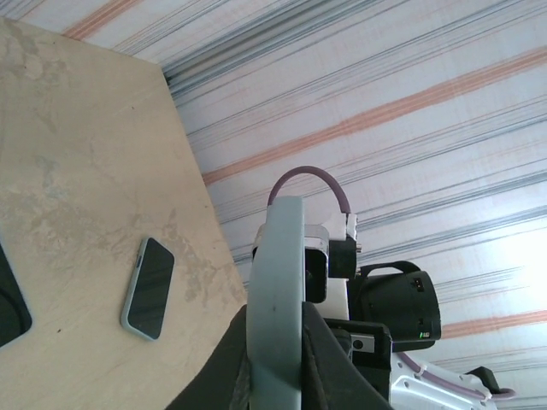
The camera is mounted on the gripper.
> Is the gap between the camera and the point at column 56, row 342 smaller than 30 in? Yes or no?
Yes.
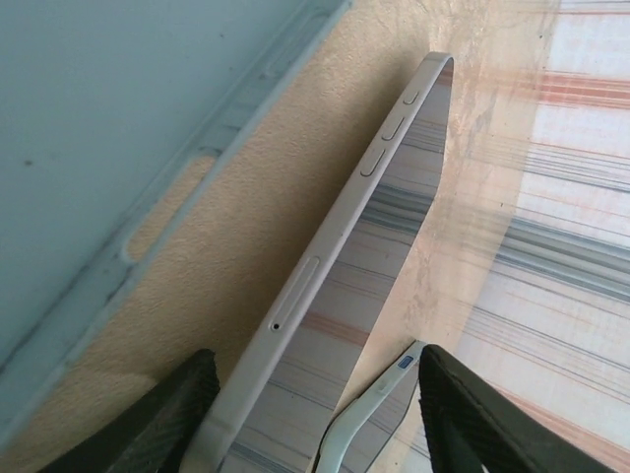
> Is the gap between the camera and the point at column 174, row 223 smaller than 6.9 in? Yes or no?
Yes.
